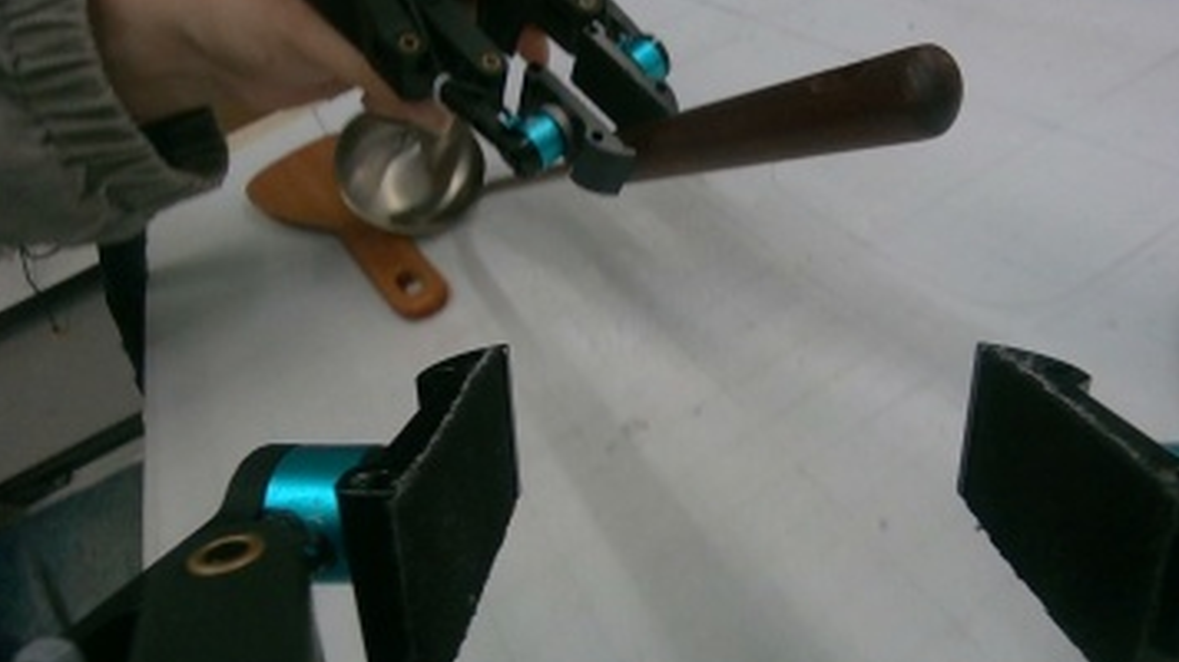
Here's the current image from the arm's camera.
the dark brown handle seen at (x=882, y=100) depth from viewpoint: 0.147 m
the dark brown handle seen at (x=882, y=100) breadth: 0.016 m
